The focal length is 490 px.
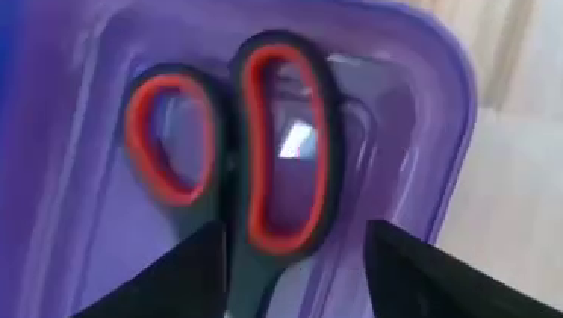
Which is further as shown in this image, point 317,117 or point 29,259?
point 29,259

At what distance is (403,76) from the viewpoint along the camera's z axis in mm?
144

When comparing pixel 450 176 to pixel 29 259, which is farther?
pixel 29 259

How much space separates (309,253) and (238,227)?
0.079ft

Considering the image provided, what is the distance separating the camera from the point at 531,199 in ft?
0.478

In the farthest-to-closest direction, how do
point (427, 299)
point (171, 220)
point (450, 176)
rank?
point (171, 220) → point (450, 176) → point (427, 299)

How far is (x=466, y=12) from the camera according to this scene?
0.147 m

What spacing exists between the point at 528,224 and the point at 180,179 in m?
0.111

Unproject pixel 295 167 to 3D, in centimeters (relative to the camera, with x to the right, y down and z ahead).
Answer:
(0.4, 0.3, 15.6)

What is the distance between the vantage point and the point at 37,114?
167 millimetres

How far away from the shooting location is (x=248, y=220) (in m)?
0.156

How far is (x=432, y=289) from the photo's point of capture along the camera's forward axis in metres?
0.077

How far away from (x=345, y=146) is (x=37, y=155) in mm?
110

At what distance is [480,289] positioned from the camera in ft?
0.245

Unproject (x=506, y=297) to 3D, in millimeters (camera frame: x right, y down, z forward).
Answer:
(32, 20, 73)

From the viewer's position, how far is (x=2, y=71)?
0.151 m

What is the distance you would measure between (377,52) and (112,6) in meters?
0.091

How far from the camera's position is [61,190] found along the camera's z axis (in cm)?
18.5

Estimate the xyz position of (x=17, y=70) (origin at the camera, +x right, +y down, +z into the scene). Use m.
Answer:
(-0.087, -0.029, 0.155)

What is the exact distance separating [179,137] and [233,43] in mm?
38

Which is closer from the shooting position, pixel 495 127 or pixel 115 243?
pixel 495 127

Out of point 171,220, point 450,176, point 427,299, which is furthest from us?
point 171,220
